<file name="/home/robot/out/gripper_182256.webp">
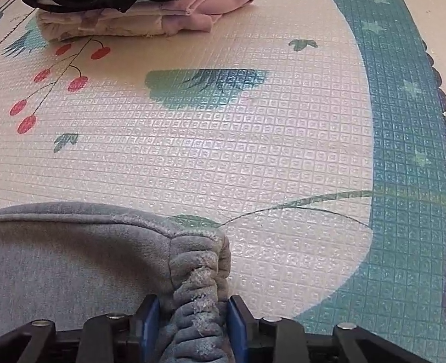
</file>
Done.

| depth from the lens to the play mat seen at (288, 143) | 9 in |
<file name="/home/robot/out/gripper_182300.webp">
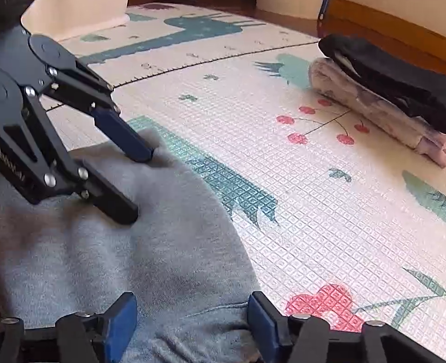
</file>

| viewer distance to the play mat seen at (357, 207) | 12 in |
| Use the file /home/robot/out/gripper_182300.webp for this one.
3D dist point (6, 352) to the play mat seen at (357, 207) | 12 in |
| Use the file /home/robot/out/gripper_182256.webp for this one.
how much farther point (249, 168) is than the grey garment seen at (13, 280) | 2 in |
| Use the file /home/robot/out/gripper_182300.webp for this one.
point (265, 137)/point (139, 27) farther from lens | point (139, 27) |
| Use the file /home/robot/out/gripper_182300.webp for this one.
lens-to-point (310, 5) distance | 47 in |
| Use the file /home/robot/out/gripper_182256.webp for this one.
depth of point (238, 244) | 7 in |
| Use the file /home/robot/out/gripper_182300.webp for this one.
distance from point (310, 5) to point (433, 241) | 47 in |
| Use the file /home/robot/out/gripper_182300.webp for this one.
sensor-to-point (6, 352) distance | 2 in |
